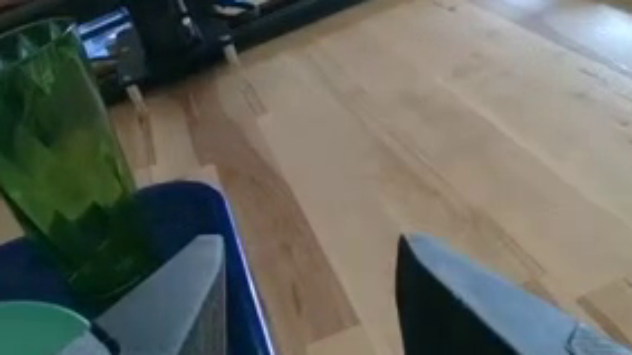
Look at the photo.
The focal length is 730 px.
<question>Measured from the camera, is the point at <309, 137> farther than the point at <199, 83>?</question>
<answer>No.</answer>
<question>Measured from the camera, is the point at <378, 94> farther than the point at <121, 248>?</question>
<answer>Yes.</answer>
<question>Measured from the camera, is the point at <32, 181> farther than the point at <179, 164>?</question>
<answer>No.</answer>
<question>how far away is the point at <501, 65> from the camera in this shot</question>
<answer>545 mm.</answer>
